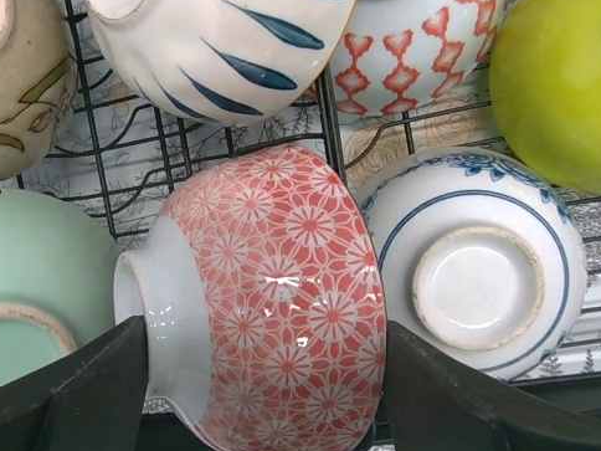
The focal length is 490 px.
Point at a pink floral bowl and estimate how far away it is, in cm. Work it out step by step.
Pixel: (251, 280)
Endpoints: (149, 360), (378, 273)
Size in pixels = √((378 − 149)² + (360 − 273)²) = 245 px
True size ≈ 6.9 cm
Depth = focal length × true size ÷ size in pixels = 490 × 6.9 ÷ 245 = 13.8 cm
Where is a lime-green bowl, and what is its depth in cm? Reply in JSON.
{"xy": [582, 59], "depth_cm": 17.6}
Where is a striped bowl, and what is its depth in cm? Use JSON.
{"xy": [221, 46], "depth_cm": 14.6}
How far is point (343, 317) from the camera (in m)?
0.130
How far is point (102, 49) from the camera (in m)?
0.180
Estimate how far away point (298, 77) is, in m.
0.161
